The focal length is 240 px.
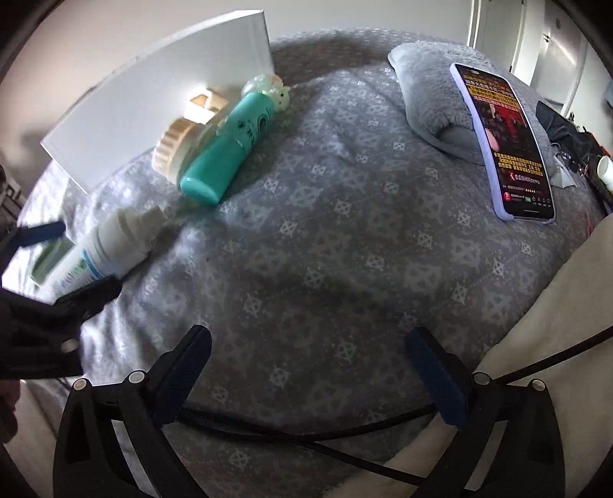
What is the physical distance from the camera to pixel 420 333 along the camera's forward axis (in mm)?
100

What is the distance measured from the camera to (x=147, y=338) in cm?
15.0

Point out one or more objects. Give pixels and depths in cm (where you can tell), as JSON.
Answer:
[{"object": "teal bottle", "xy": [226, 153]}, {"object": "white box", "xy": [153, 96], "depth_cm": 17.0}, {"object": "grey fluffy slipper", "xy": [425, 96]}, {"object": "cream round-capped jar", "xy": [176, 153]}, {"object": "phone", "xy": [502, 142]}, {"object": "cream blanket", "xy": [556, 318]}]

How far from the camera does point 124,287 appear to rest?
0.168 meters

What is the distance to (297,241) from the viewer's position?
0.170m

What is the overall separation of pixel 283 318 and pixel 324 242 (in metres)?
0.059

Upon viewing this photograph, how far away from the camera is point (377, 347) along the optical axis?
13.4 cm

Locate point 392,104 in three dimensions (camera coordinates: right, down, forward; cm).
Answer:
(9.2, -16.7, 20.5)

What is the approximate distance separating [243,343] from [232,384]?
1.17 inches

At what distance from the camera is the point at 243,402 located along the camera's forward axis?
13.0 cm

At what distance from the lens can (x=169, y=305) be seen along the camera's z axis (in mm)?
160

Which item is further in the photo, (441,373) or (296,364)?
(296,364)

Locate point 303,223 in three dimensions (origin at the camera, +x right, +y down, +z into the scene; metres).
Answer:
(-0.003, -0.027, 0.173)

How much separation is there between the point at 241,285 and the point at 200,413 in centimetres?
9.9

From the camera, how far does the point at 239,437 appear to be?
0.117 m

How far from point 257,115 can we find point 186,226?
0.121m

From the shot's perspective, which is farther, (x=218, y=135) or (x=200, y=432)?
(x=218, y=135)

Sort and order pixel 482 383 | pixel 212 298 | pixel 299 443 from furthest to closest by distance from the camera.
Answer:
pixel 212 298
pixel 299 443
pixel 482 383
